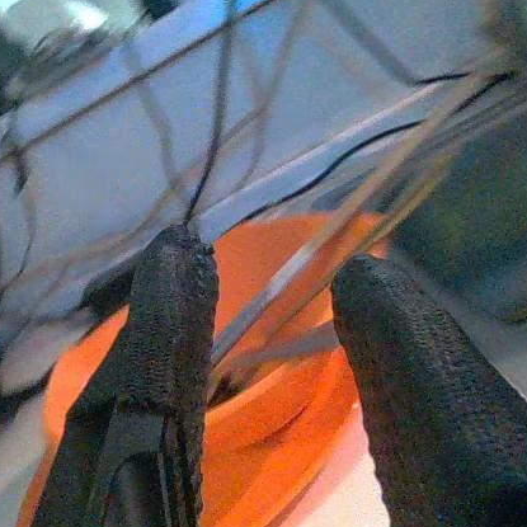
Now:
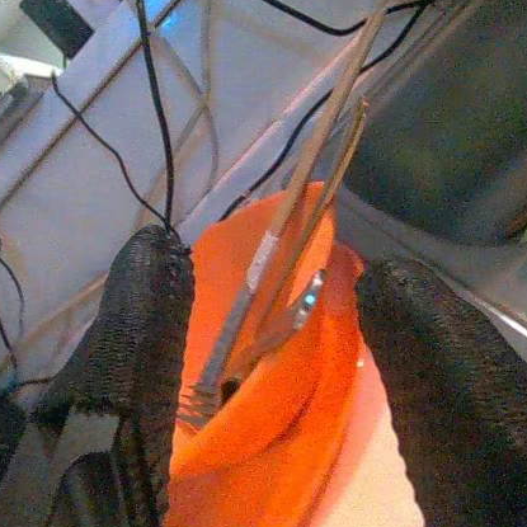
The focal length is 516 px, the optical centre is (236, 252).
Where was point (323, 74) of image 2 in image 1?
[384, 113]
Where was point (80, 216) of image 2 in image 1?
[109, 175]
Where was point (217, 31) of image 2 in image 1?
[297, 41]
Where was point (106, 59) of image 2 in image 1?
[183, 33]
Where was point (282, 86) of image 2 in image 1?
[340, 113]
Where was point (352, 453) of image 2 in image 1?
[334, 481]
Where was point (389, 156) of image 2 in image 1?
[424, 211]
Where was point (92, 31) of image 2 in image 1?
[179, 3]
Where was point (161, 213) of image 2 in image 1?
[188, 197]
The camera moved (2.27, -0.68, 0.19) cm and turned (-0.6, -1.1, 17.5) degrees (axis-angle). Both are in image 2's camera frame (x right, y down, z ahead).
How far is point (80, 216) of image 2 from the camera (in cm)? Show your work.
In image 1: (109, 175)
Lens distortion: small
With the camera's turn undone = (109, 175) rotated by (0.6, 1.1, -17.5) degrees = (101, 210)
Parallax in x = 101 - 80 = 21 px
Pixels from centre = 101 - 236 = -135 px
Depth = (focal length · move right - pixels from centre · move ahead) / parallax = (516 · 2.27 - (-135) · 0.19) / 21 = (1171.32 - (-25.65)) / 21 = 1196.97 / 21 = 57.0 cm
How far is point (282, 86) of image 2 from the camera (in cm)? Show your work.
In image 1: (340, 113)
Lens distortion: small
With the camera's turn undone = (340, 113) rotated by (0.6, 1.1, -17.5) degrees = (303, 80)
Parallax in x = 303 - 282 = 21 px
Pixels from centre = 303 - 236 = 67 px
Depth = (focal length · move right - pixels from centre · move ahead) / parallax = (516 · 2.27 - 67 · 0.19) / 21 = (1171.32 - 12.73) / 21 = 1158.59 / 21 = 55.2 cm
